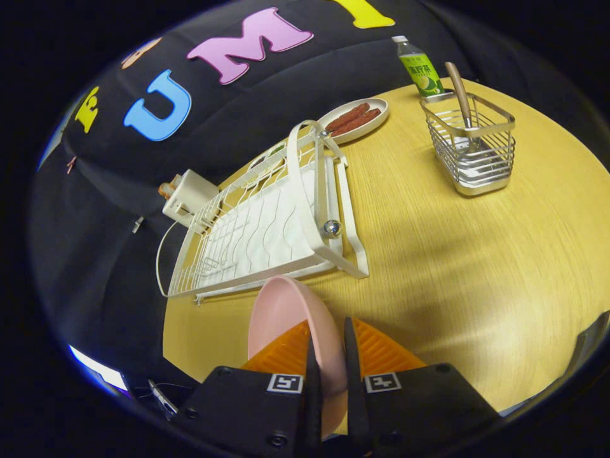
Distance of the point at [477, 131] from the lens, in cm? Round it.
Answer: 10 cm
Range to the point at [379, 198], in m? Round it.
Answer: 0.27 m
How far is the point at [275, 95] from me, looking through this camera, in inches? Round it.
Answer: 21 in
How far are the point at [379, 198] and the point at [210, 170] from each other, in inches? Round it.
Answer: 29 in
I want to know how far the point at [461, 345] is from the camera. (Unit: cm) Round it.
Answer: 11 cm
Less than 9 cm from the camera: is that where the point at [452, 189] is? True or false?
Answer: False
